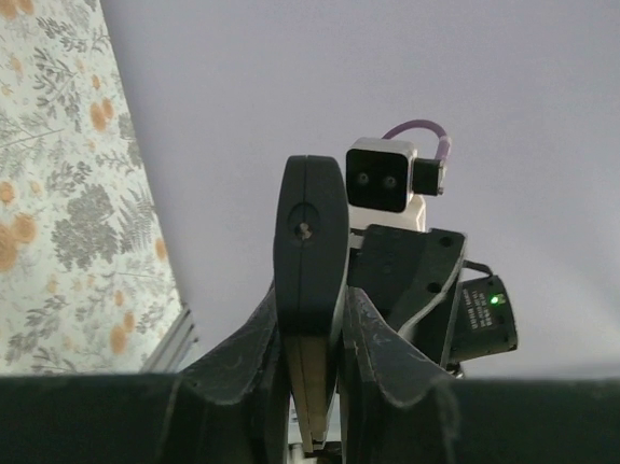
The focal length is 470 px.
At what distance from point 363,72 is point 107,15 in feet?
1.367

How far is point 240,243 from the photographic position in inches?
33.04

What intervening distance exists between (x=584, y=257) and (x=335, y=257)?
88.1 centimetres

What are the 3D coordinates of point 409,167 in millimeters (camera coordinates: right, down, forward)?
(62, -40, 287)

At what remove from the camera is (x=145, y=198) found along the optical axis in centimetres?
76.3

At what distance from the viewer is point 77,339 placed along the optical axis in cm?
52.0

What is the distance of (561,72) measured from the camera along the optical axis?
2.397 feet

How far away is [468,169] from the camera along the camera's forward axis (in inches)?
30.83

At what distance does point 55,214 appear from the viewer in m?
0.520

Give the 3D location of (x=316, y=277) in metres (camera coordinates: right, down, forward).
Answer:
(0.001, 0.008, 0.085)

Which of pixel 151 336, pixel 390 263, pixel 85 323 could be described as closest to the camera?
pixel 390 263

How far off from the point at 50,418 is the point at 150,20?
0.829m

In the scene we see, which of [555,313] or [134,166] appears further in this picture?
[555,313]

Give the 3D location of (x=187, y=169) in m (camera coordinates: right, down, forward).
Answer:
(-0.210, -0.107, 0.806)

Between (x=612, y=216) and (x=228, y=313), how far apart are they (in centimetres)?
71.7

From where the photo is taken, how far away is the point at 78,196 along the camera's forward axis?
0.570 meters

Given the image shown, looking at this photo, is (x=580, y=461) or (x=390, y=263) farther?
(x=390, y=263)

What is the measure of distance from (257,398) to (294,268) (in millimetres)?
27

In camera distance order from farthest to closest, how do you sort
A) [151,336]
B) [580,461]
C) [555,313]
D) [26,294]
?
[555,313]
[151,336]
[26,294]
[580,461]

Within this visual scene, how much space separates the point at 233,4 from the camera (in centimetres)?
73.5

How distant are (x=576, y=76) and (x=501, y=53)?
0.129 metres

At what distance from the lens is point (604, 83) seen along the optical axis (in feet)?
2.395
